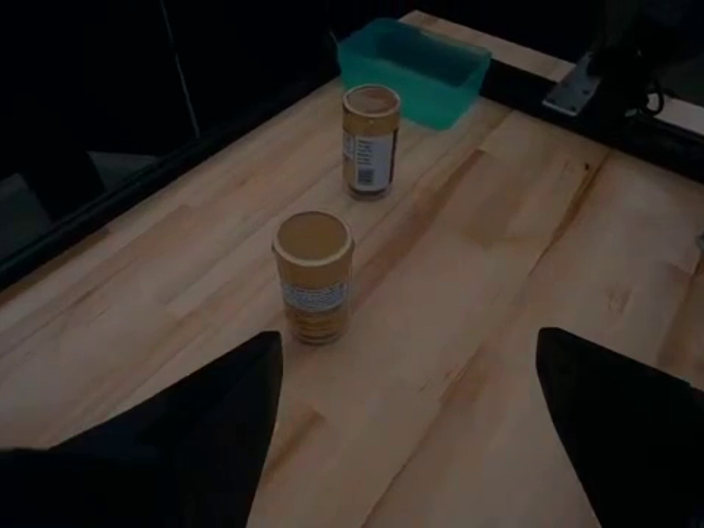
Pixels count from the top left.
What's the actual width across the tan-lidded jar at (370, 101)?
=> 0.054 metres.
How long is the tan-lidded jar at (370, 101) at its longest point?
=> 0.118 metres.
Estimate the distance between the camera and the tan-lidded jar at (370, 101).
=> 0.477 metres.
